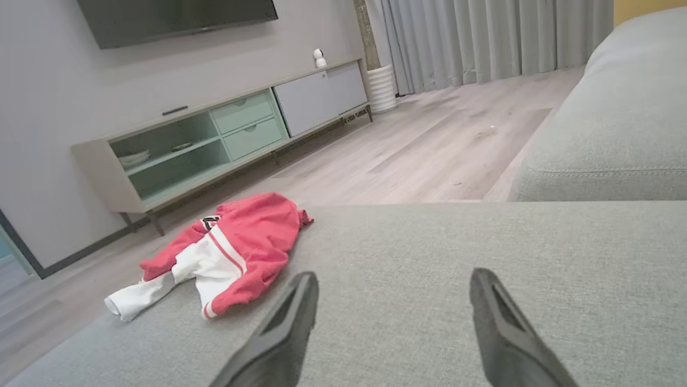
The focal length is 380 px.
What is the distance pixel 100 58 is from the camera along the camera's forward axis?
210.9 centimetres

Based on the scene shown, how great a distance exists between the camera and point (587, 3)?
3032 mm

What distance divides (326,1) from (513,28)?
5.344ft

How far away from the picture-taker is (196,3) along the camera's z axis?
96.76 inches

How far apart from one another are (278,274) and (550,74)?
135.13 inches

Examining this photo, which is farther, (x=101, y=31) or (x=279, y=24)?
(x=279, y=24)

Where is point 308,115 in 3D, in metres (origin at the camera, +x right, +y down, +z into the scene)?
(-0.229, -0.525, 2.762)

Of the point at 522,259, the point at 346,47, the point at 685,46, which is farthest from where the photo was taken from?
the point at 346,47

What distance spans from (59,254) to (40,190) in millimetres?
306

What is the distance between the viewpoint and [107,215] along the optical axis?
6.892ft

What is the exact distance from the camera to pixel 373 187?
5.737 ft

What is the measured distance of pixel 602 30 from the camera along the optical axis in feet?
9.94

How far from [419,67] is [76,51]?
2.97 meters

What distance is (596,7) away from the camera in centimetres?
300.6

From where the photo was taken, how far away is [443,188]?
149.1 centimetres

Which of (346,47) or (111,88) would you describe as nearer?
(111,88)

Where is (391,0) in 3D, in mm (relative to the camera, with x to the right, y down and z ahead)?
(489, -1880, 3985)
